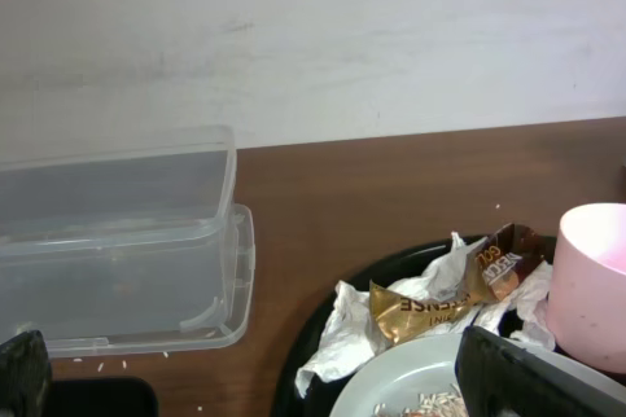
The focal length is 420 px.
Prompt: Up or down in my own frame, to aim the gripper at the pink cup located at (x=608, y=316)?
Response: Down.

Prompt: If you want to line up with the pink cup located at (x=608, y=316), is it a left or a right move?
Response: Right.

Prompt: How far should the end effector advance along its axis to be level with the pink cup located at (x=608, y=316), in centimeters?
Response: 11.7 cm.

